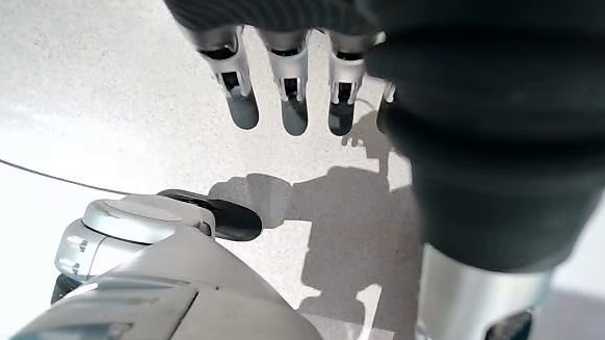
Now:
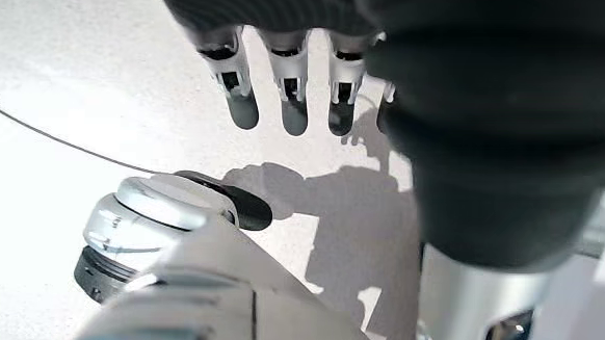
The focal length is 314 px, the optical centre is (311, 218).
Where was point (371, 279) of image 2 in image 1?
[371, 280]
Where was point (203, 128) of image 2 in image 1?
[181, 146]
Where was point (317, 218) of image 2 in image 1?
[311, 223]
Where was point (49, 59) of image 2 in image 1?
[21, 97]
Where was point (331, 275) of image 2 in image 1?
[328, 277]
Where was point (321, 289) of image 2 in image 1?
[319, 292]
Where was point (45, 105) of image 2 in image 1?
[22, 142]
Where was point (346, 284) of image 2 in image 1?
[345, 285]
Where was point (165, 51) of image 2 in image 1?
[135, 75]
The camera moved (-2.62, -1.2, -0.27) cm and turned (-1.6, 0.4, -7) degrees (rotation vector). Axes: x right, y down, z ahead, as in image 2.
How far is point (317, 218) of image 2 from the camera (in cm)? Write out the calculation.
Match in image 1: (311, 223)
Lens distortion: small
Without the rotation = (311, 223) rotated by (1.6, -0.4, 7) degrees = (309, 214)
Parallax in x = 309 − 317 = -8 px, too small to triangulate
Estimated depth ≈ 70.5 cm
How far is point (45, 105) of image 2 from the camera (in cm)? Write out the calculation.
Match in image 1: (22, 142)
Lens distortion: small
Without the rotation = (22, 142) rotated by (1.6, -0.4, 7) degrees = (28, 97)
Parallax in x = 28 − 45 = -17 px
Pixels from centre = 28 − 311 = -283 px
Depth = (focal length × move right − pixels from centre × move ahead) / parallax = (314 × (-2.62) − (-283) × (-0.27)) / (-17) = (-822.68 − 76.41) / (-17) = -899.09 / (-17) = 52.9 cm
